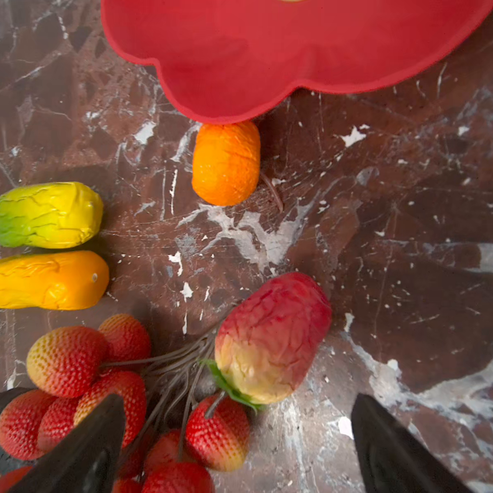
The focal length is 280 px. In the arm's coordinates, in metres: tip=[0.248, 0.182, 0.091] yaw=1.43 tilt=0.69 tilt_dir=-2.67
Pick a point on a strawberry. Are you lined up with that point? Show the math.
Strawberry: at (270, 337)
Where the gripper would land, going straight down: (268, 370)
Gap right in the image ~ 0.000 m
Gap up in the image ~ 0.013 m
Image right, in the arm's axes = (cos(yaw), sin(yaw)) = (cos(1.43), sin(1.43)) = (0.140, 0.990)
Image up, in the arm's axes = (-sin(yaw), cos(yaw)) = (-0.990, 0.140)
Move = gap right * image right + gap up * image up = 0.000 * (0.140, 0.990) + 0.013 * (-0.990, 0.140) = (-0.013, 0.002) m
Goal = tip + move = (0.248, 0.182) + (-0.013, 0.002) = (0.235, 0.184) m
Distance to move = sqrt((-0.013)**2 + 0.002**2) = 0.013 m
Lined up (within 0.02 m)? 0.013 < 0.02, so yes
